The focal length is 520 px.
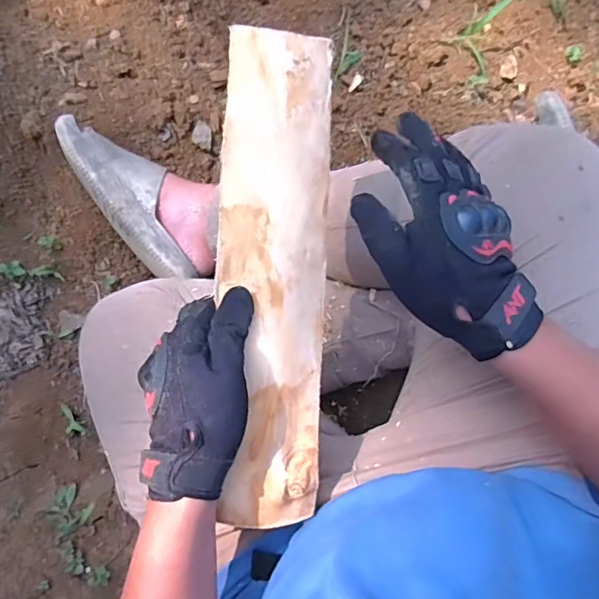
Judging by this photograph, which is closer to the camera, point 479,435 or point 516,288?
point 516,288

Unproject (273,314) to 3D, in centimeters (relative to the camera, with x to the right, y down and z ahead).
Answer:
(-2.1, 1.1, 41.2)

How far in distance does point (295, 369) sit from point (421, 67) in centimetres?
56.0

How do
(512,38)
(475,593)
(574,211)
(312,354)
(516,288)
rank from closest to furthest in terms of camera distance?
(475,593), (516,288), (312,354), (574,211), (512,38)

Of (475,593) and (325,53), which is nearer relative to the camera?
(475,593)

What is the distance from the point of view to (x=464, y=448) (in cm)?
47.1

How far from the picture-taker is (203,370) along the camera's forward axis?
366 mm

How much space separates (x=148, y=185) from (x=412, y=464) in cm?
48.1

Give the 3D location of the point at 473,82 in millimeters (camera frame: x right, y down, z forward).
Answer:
(248, -309, 749)

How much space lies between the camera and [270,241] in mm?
406

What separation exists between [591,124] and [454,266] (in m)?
0.598

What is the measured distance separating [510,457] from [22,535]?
2.005 ft

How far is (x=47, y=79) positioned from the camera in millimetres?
797

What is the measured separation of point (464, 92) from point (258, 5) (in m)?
0.382

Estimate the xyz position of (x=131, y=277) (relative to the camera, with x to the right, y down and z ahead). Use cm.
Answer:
(-25.5, -3.4, 79.7)

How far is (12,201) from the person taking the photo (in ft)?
2.739

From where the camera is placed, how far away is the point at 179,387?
363mm

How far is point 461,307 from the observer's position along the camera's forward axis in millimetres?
372

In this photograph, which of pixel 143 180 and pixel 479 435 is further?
pixel 143 180

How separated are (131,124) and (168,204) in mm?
155

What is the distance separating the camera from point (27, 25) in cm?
85.3

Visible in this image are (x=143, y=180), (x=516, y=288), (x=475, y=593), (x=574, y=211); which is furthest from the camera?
(x=143, y=180)

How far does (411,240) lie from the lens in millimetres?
374
